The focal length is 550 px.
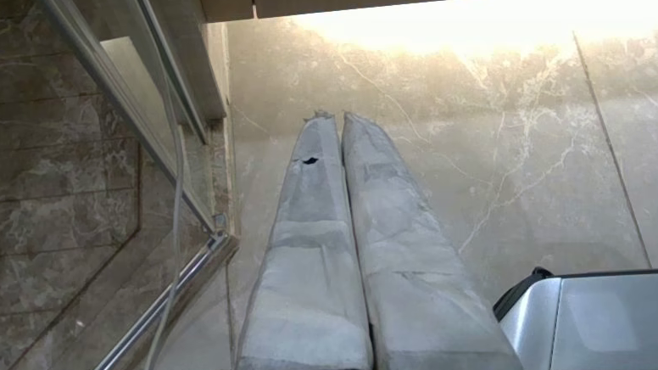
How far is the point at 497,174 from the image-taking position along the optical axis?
78.2cm

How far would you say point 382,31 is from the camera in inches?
33.12

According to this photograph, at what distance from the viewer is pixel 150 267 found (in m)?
0.652

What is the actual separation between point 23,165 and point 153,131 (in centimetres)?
40.4

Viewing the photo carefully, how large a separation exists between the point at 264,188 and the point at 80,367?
0.313 metres

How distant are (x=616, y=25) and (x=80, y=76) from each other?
2.682ft

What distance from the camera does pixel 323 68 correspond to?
2.667 feet

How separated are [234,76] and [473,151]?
0.364 m

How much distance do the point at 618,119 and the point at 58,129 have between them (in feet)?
2.601

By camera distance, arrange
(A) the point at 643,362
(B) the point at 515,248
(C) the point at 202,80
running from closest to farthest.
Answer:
(A) the point at 643,362
(C) the point at 202,80
(B) the point at 515,248

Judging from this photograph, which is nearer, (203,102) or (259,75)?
(203,102)

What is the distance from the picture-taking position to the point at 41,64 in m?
0.721

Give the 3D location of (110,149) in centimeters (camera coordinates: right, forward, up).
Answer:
(-29.7, 69.9, 4.6)

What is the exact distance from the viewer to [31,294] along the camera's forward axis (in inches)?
24.35

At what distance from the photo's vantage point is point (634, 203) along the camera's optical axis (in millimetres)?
778

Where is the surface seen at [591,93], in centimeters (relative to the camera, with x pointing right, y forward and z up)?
(38.3, 83.5, 13.5)

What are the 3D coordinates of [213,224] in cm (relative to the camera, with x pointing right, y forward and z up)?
(-15.2, 67.2, -5.0)

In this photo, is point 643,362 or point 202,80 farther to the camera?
point 202,80

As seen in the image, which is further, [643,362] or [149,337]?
[149,337]

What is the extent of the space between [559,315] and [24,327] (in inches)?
22.35

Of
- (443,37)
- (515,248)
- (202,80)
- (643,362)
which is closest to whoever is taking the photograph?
(643,362)

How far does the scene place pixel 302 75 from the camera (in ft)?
2.643

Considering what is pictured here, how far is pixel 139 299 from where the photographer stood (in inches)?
25.06
